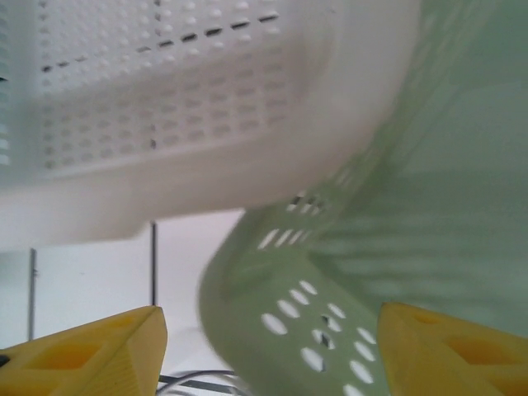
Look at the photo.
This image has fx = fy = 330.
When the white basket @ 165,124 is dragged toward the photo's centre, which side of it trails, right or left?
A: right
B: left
B: left
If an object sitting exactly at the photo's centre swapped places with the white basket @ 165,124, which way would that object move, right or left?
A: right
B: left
B: left
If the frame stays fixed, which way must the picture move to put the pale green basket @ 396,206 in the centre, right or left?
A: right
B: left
B: left
